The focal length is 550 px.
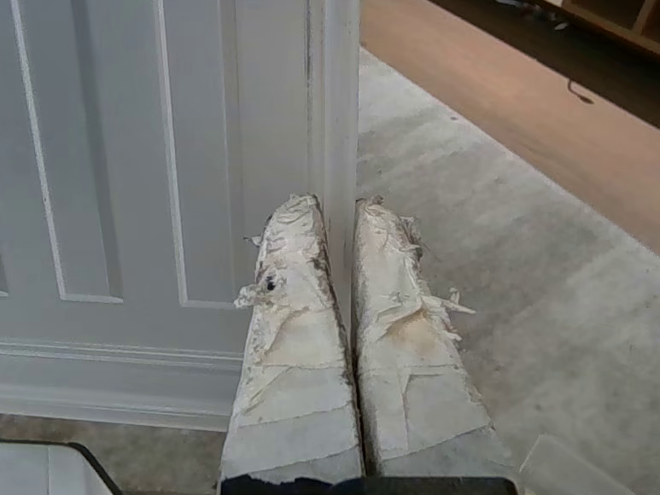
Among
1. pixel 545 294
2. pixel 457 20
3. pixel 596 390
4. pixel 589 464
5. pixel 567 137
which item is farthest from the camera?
pixel 457 20

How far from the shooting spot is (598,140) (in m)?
1.184

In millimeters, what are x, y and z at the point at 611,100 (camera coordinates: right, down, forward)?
(629, -331, 1276)

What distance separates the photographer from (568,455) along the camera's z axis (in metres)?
0.715

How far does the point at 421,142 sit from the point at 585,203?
0.333m

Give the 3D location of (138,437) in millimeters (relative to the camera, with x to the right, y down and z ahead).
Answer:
(-260, 258, 725)

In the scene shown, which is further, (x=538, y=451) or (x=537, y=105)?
(x=537, y=105)

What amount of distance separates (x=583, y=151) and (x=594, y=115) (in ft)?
0.452

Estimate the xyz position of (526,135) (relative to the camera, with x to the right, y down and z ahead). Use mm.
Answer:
(411, -237, 1190)

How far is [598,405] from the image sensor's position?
2.562 ft

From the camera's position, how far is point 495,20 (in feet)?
5.039

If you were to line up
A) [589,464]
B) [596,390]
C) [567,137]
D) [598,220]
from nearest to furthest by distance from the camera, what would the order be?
[589,464]
[596,390]
[598,220]
[567,137]

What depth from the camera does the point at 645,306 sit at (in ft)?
2.937

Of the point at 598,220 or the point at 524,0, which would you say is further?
the point at 524,0

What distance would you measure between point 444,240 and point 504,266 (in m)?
0.108

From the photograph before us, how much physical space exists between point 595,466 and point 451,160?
61.3cm

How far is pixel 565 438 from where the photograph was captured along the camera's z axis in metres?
0.747

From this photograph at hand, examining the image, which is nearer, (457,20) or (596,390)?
(596,390)

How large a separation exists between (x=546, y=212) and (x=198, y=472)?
0.744m

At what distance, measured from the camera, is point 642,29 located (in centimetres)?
120.1

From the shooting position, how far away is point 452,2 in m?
1.597

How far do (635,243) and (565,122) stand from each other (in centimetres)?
35.7

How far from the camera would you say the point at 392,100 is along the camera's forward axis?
126.8 cm
